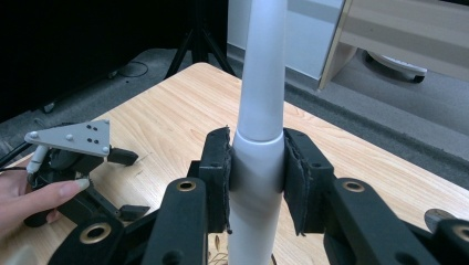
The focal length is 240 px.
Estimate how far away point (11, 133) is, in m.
1.20
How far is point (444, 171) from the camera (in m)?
1.09
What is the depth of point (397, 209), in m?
0.34
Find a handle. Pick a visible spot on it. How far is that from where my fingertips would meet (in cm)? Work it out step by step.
Where the fingertips would meet: at (253, 146), depth ≈ 11.2 cm
Handle: at (260, 137), depth ≈ 8.4 cm
Ahead = object depth − fingertip depth = 8.4 − 11.2 = -2.8 cm
Right of the fingertips ≈ 0.0 cm
Down from the fingertips ≈ -0.5 cm
Distance = √(ahead² + right² + down²) = √((-2.8)² + 0.0² + (-0.5)²) = 2.8 cm
